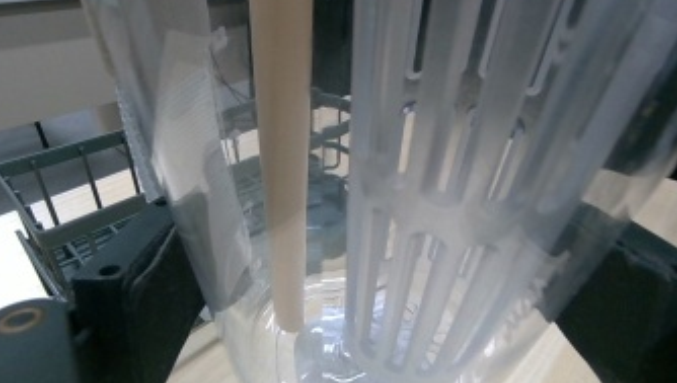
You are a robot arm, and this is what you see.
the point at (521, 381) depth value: 0.258 m.
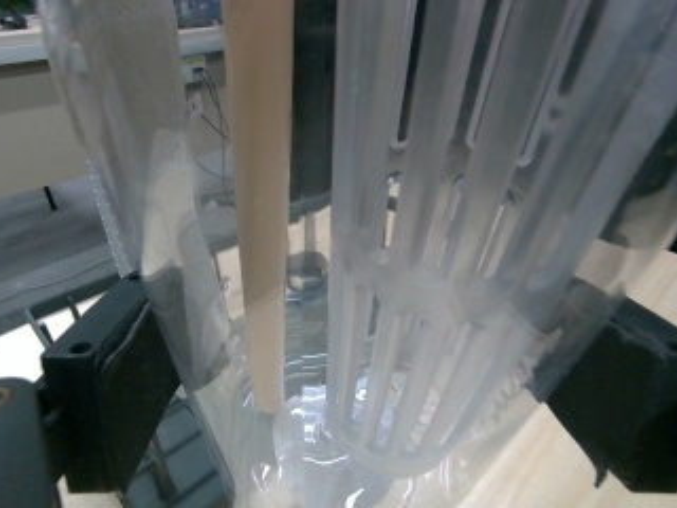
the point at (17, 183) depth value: 1.321 m.
